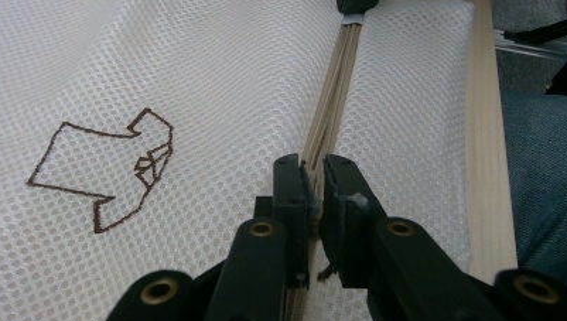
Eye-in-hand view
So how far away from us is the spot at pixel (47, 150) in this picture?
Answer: 15.0 cm
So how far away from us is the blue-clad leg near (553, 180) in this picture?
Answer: 18.9 cm
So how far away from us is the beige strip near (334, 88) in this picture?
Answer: 16.8 cm
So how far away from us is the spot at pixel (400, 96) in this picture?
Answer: 16.2 cm
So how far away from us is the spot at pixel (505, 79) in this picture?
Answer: 103.5 cm
